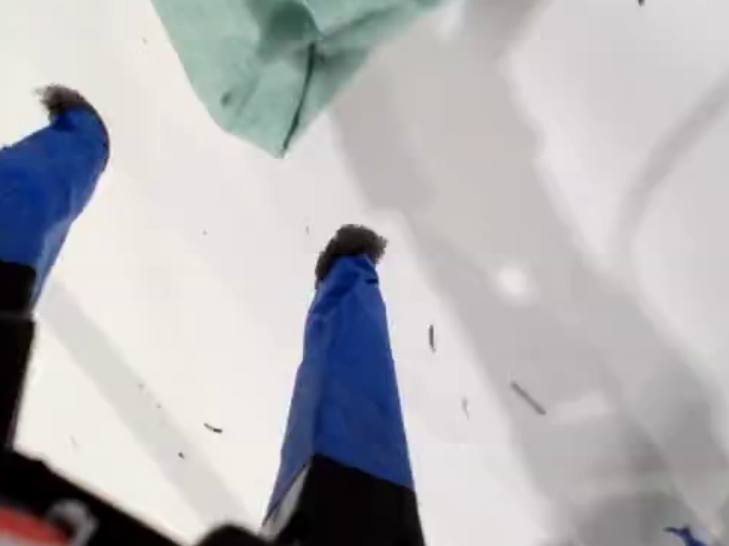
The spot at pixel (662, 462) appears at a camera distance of 26.8 cm.
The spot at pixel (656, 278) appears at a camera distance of 24.6 cm.
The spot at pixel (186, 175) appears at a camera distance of 31.2 cm.
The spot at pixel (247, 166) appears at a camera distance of 29.8 cm.
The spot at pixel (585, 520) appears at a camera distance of 28.9 cm.
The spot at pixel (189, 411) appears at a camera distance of 36.3 cm.
